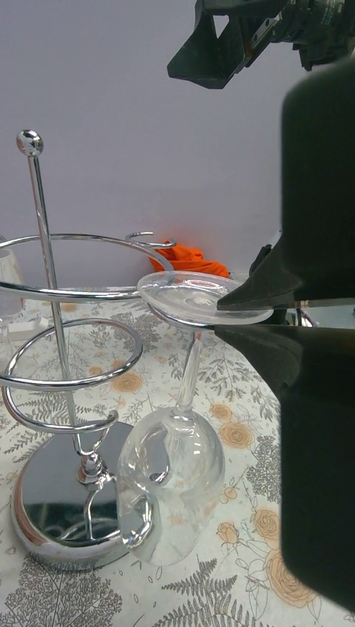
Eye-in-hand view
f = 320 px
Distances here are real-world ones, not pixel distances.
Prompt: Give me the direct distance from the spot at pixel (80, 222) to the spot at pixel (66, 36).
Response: ~36.1 cm

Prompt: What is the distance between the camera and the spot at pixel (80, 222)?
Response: ~78.2 cm

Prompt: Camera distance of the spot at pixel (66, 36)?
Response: ~62.1 cm

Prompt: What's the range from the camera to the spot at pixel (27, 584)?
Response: ~24.5 cm

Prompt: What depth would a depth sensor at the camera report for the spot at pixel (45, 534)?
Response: ~25.9 cm

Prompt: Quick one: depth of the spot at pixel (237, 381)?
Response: ~48.6 cm

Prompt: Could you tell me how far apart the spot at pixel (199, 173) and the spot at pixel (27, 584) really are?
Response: ~79.7 cm

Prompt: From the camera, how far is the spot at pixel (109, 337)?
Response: ~58.0 cm

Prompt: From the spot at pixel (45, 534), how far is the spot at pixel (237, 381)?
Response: ~31.1 cm

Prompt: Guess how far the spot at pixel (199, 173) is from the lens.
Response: ~79.0 cm

